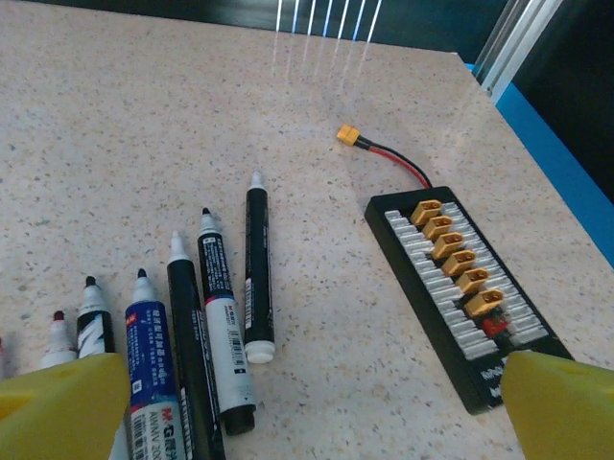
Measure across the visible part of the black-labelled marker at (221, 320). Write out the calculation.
Actual span ≈ 1.6 cm
Opposite edges: (207, 323), (238, 318)
Span in the image = √((238 − 207)² + (323 − 318)²) = 31 px
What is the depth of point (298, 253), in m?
0.241
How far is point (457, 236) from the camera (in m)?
0.241
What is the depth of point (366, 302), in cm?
22.8
